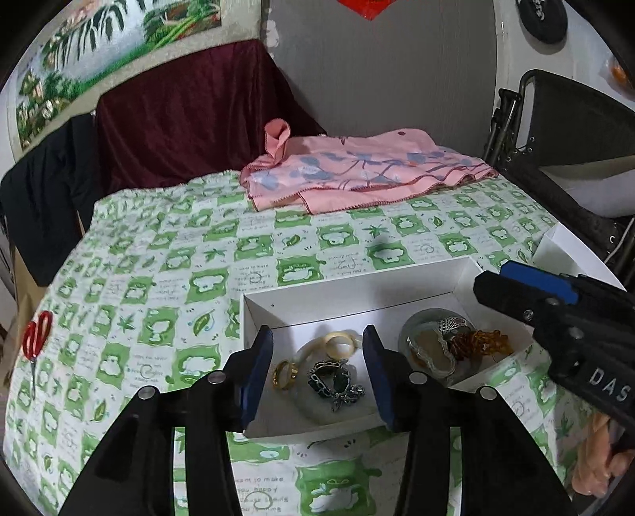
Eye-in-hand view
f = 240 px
the spot at pixel (215, 165)/the spot at pixel (437, 279) closer to camera ... The spot at pixel (437, 279).
the spot at pixel (209, 151) distance from lens ... 42.0 centimeters.
measured depth of the spot at pixel (414, 376) ... 7.5 centimeters.
